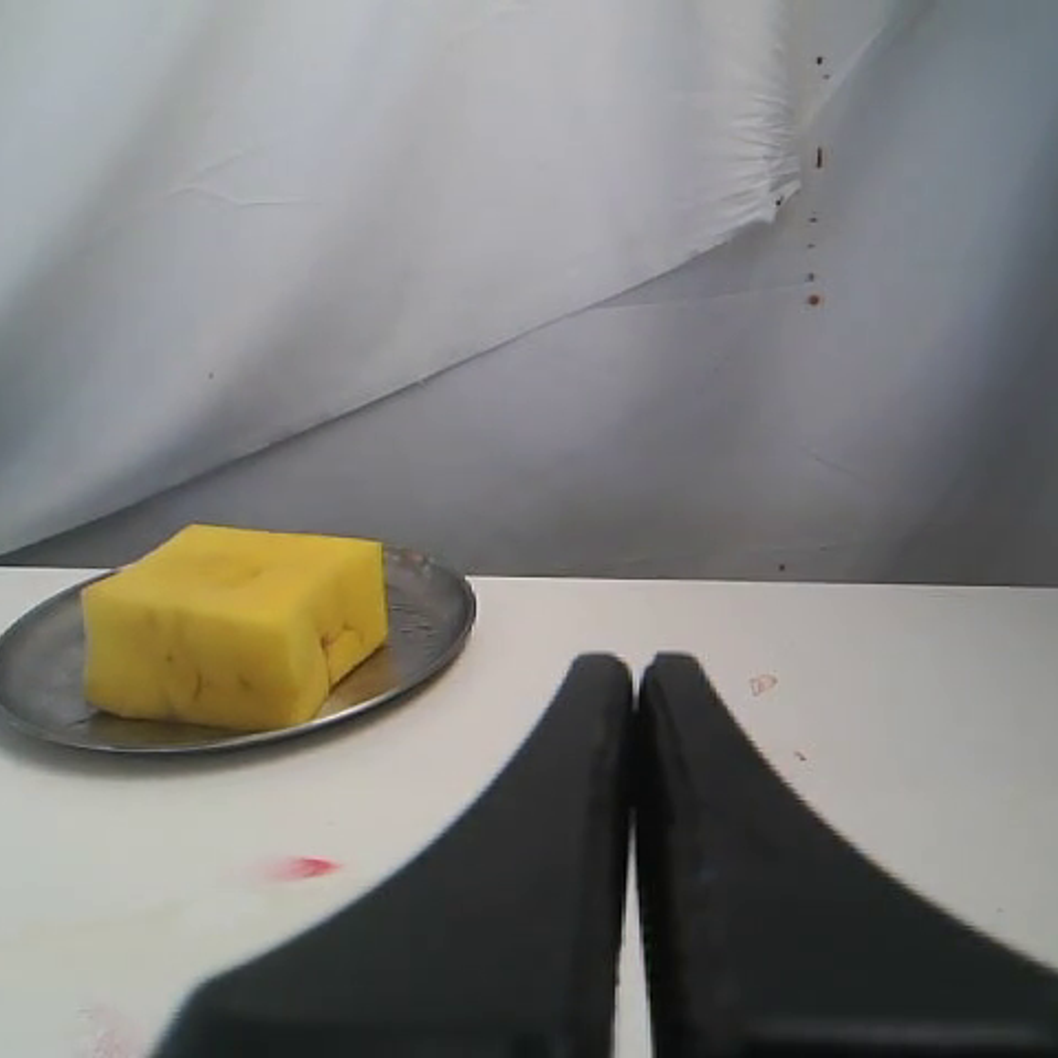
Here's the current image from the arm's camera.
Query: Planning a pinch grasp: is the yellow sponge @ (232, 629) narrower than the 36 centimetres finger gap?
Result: Yes
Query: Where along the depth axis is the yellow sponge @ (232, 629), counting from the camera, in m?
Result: Around 0.54 metres
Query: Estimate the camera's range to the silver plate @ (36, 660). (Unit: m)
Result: Around 0.61 metres
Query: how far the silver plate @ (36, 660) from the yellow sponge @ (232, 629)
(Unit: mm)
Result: Around 156 millimetres
